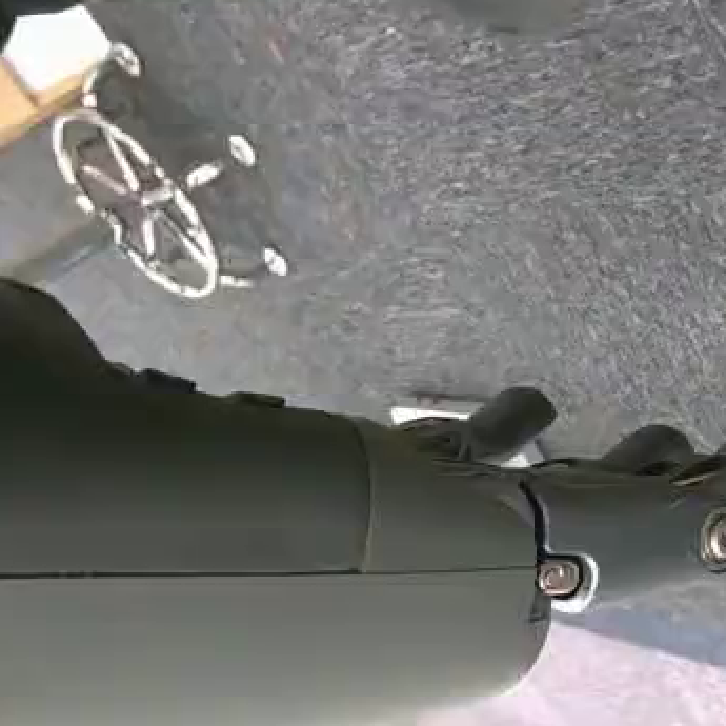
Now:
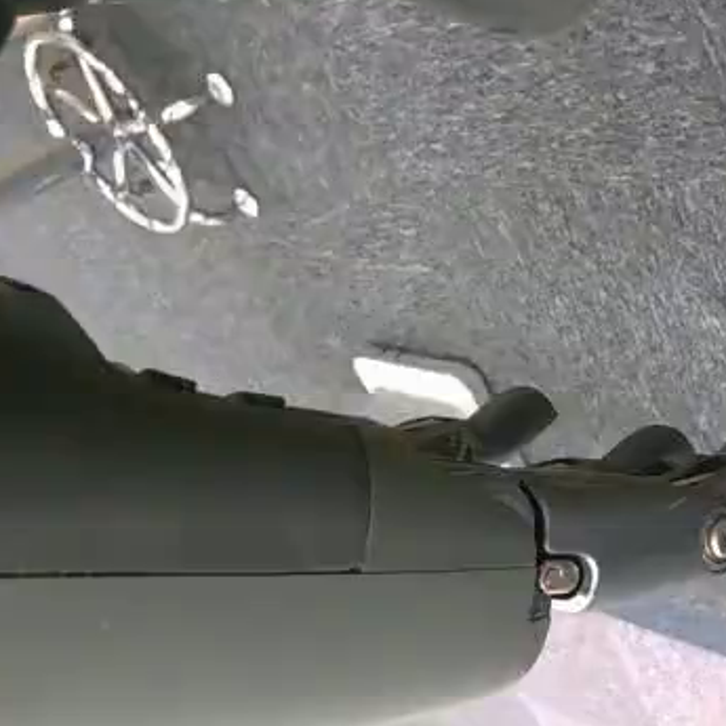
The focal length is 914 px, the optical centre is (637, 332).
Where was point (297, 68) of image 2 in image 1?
[316, 121]
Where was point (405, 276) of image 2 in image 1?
[435, 321]
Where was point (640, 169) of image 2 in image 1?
[665, 187]
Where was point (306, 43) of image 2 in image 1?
[323, 95]
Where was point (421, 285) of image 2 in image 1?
[453, 328]
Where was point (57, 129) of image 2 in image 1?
[87, 203]
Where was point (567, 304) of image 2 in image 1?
[601, 332]
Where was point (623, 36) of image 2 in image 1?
[638, 54]
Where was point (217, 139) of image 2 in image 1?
[244, 203]
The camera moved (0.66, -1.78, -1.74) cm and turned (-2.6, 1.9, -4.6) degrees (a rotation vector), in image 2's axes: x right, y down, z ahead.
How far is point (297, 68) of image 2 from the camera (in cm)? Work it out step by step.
Match in image 1: (316, 121)
Lens distortion: small
With the camera's turn undone = (316, 121) rotated by (2.6, -1.9, 4.6) degrees = (298, 47)
Disparity in y = 47 - 68 = -21 px
Pixels from centre = 47 - 332 = -285 px
Depth = (focal length × move down - pixels from centre × move ahead) / disparity = (914 × (-1.78) - (-285) × (-1.74)) / (-21) = (-1626.92 - 495.9) / (-21) = -2122.82 / (-21) = 101.1 cm
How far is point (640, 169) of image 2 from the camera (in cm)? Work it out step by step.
Match in image 1: (665, 187)
Lens distortion: small
With the camera's turn undone = (665, 187) rotated by (2.6, -1.9, 4.6) degrees = (648, 146)
Disparity in y = 146 - 169 = -23 px
Pixels from centre = 146 - 332 = -186 px
Depth = (focal length × move down - pixels from centre × move ahead) / disparity = (914 × (-1.78) - (-186) × (-1.74)) / (-23) = (-1626.92 - 323.64) / (-23) = -1950.56 / (-23) = 84.8 cm
